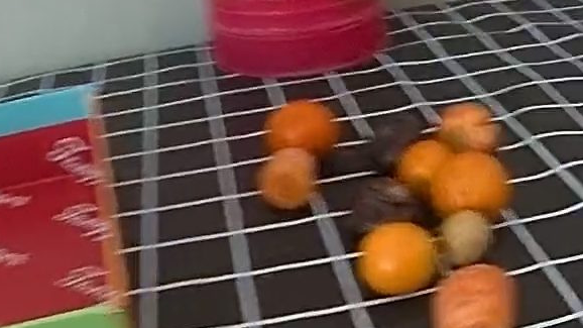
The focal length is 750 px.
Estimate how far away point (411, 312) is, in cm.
31.1
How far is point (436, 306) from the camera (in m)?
0.29
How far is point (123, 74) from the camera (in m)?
0.65
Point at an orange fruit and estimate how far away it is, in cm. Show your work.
Location: (394, 254)
Edge pixels: (357, 258), (436, 258)
Apparent span = 436 − 357 = 79 px
Physical span ≈ 3.5 cm
Depth = focal length × physical span ÷ apparent span = 750 × 3.5 ÷ 79 = 33.2 cm
